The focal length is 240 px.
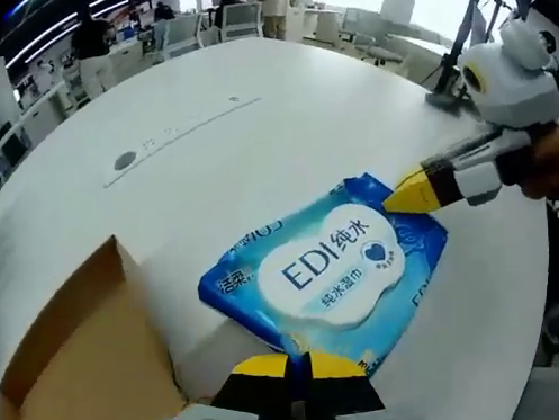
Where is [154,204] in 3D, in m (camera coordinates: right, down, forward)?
(-0.143, -0.010, 0.245)

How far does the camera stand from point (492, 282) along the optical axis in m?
0.18

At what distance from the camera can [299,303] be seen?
12.5cm

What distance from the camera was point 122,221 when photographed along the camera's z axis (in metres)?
0.23

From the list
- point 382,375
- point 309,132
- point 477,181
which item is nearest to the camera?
point 477,181

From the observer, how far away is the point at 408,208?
0.16 meters

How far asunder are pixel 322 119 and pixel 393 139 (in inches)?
4.39

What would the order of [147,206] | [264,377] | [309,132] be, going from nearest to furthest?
[264,377] → [147,206] → [309,132]

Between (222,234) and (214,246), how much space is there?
0.044 feet

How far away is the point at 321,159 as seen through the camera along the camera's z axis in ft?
0.93

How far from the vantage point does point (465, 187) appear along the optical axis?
12.2 cm

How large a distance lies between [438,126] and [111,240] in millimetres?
526

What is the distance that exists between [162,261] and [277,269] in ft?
0.41

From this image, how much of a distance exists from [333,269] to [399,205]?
0.249 feet

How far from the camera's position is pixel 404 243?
0.16 meters

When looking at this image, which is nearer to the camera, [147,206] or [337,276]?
[337,276]

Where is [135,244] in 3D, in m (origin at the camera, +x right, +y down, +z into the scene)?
(-0.151, 0.031, 0.213)

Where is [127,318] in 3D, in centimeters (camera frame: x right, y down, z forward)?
(-13.8, 8.9, 16.3)

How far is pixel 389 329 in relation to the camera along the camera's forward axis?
0.395ft

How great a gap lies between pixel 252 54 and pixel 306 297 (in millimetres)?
714

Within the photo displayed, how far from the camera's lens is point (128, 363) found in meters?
0.14

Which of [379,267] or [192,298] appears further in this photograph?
[192,298]

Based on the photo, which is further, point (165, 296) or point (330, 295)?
point (165, 296)
